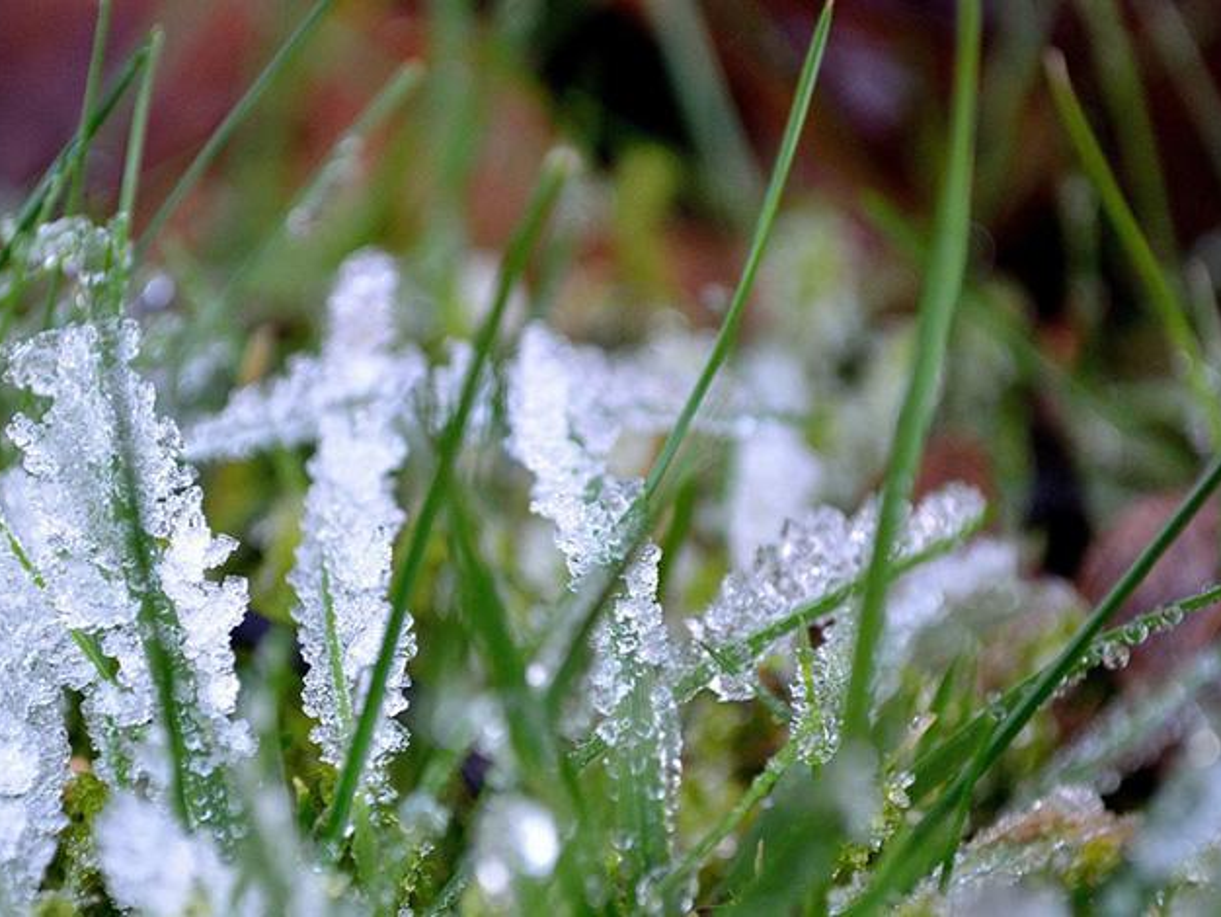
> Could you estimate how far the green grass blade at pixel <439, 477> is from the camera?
approximately 166 mm
